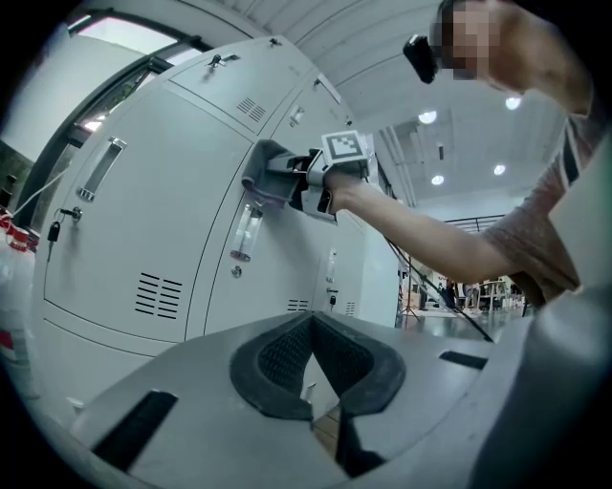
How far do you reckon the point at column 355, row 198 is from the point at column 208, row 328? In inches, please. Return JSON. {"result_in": 13.2}
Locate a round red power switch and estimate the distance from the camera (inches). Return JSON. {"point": null, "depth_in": null}
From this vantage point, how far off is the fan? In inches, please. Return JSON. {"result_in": null}
